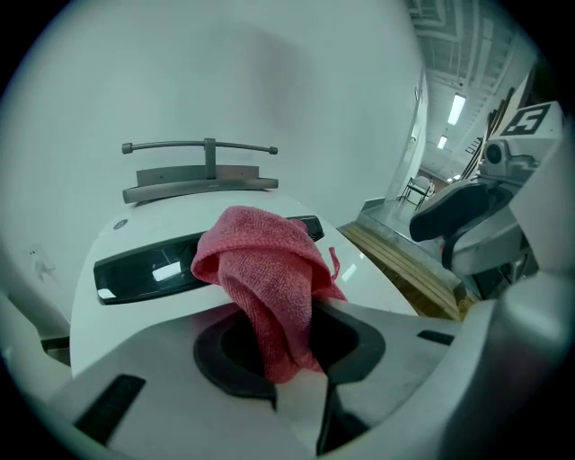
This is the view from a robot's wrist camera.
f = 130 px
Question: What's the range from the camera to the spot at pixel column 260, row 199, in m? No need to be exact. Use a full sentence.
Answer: From the lens, the spot at pixel column 260, row 199 is about 0.24 m away.

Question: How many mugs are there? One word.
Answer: Zero

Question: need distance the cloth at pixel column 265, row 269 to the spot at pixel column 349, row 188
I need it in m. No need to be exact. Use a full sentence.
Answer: A string stretched from the cloth at pixel column 265, row 269 to the spot at pixel column 349, row 188 would measure 0.87 m.

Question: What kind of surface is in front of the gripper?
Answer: A smooth white surface with a glossy black panel on it.

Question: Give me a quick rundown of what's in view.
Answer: A pinkish-red cloth is bunched up at the gripper's dark jaws, in front of a white surface with a glossy black panel. Behind it is a grey stand with a horizontal bar, against a pale wall. On the right there's some white and black equipment and a room with ceiling lights.

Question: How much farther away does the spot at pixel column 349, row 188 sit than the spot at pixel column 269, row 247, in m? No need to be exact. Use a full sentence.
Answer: With the spot at pixel column 269, row 247 set to zero depth, the spot at pixel column 349, row 188 sits at 0.71 m.

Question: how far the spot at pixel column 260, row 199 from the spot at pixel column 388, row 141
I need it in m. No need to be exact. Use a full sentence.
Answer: The vector from the spot at pixel column 260, row 199 to the spot at pixel column 388, row 141 has a length of 1.25 m.

